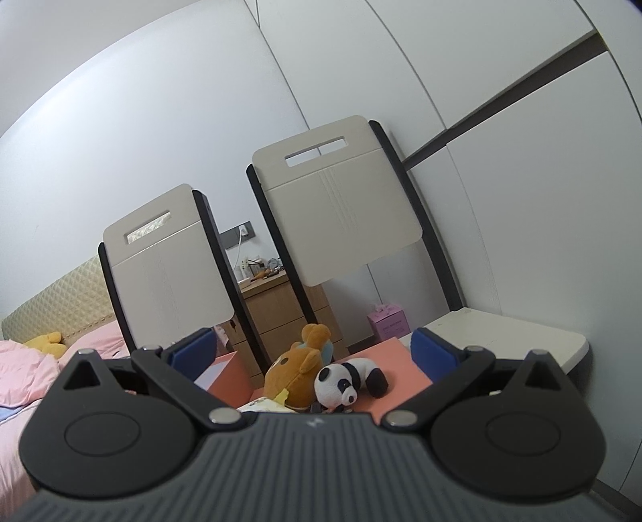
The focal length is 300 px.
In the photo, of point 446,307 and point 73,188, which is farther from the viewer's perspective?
point 73,188

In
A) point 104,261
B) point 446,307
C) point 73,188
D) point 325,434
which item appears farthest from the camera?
point 73,188

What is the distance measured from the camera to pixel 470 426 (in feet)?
0.158

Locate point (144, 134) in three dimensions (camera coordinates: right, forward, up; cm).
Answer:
(-98.8, 146.1, 72.8)

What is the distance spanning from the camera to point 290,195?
25.50 inches

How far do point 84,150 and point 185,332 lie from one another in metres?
1.671

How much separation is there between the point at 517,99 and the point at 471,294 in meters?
0.427

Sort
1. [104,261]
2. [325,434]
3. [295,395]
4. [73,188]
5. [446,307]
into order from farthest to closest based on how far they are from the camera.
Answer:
[73,188] → [446,307] → [104,261] → [295,395] → [325,434]

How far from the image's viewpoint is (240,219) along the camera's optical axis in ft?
4.877

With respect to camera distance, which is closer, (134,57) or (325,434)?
(325,434)

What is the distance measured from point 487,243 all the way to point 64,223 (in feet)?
6.923

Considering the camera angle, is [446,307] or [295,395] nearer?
[295,395]

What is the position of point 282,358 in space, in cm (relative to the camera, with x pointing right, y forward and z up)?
(-4.3, 42.7, -14.9)

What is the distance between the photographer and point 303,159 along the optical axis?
2.208 feet

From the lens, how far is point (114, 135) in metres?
1.449

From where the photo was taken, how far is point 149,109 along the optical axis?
146.4cm

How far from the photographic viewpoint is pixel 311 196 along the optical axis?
0.648 metres

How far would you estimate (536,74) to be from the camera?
222 millimetres

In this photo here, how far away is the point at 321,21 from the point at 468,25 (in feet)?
1.993

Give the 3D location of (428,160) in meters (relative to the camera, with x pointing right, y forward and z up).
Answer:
(0.237, 0.556, 0.200)

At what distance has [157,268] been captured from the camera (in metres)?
0.645

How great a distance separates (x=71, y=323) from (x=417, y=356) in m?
1.892

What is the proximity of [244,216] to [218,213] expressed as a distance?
139 millimetres
